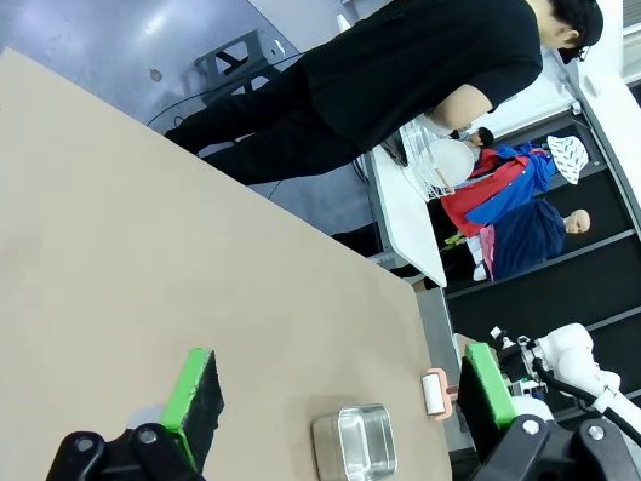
Q1. From this vantage point, how far off is the point at <589, 246>, in m? Round it.
A1. Close to 3.7 m.

Q2. Where along the depth axis is the point at <238, 76>, counting from the camera, in m? Round it.
A2. Roughly 2.1 m.

Q3. What's the 3D distance the point at <353, 217> to the point at <565, 99>, in m? Round it.
A3. Roughly 2.7 m.

